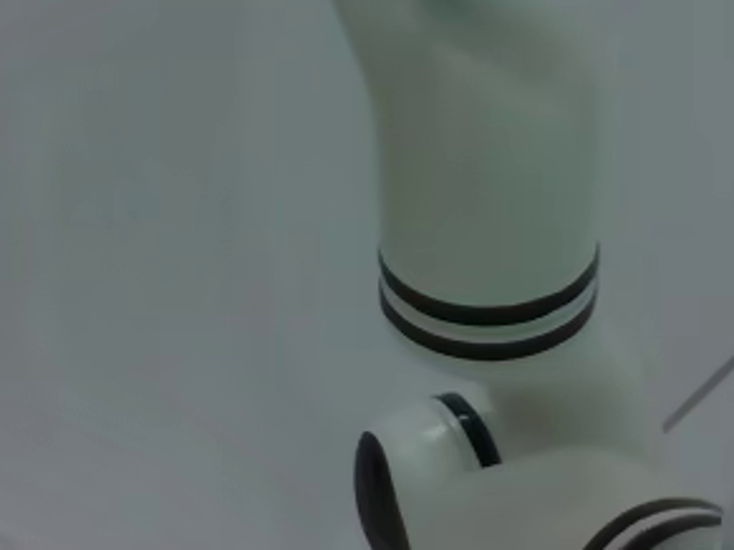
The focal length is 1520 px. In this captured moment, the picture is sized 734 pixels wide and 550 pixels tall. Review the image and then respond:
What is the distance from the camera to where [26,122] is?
2.077ft

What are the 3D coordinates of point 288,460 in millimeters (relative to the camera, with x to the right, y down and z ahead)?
(-34, 80, 661)

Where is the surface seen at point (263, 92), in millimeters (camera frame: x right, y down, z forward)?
(-43, -75, 625)

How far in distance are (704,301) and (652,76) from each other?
9.7 cm

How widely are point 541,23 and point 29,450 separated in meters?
0.360

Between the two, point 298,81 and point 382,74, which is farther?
point 298,81

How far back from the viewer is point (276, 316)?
2.123 feet

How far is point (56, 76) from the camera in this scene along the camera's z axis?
62.8 centimetres

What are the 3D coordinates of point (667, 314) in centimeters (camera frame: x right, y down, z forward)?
(12.5, 1.6, 64.1)

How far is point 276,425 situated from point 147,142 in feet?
0.436

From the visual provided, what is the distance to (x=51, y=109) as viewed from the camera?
631 mm

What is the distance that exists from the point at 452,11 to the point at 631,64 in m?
0.255

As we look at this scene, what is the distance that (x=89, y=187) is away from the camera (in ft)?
2.092

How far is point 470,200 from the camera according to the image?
40.4 cm

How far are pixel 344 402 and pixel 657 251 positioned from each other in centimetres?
14.6

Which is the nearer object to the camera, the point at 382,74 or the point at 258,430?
the point at 382,74

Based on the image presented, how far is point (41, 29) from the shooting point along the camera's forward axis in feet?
2.048

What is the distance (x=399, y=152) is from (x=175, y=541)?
1.048 feet

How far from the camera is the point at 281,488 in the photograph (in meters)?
0.665

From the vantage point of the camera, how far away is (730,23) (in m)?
0.612
